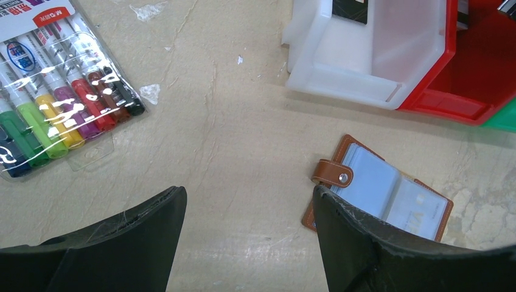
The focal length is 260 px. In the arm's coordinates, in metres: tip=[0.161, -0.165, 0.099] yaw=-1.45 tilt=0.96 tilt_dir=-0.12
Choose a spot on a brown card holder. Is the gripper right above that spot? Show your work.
Brown card holder: pixel (332, 173)
Going straight down, the gripper lands at: (220, 185)
Offset right in the picture ≈ 0.102 m
Offset up in the picture ≈ 0.010 m
Picture right, in the arm's axes = (cos(yaw), sin(yaw)) = (cos(-1.45), sin(-1.45)) = (0.121, -0.993)
Picture up, in the arm's axes = (-sin(yaw), cos(yaw)) = (0.993, 0.121)
Move = offset right × picture right + offset up × picture up = 0.102 × (0.121, -0.993) + 0.010 × (0.993, 0.121) = (0.022, -0.100) m
Target = tip + move = (0.161, -0.165) + (0.022, -0.100) = (0.183, -0.265) m
Distance to move = √(0.022² + (-0.100)²) = 0.102 m
Lined up (within 0.02 m)? 0.102 ≥ 0.02, so no
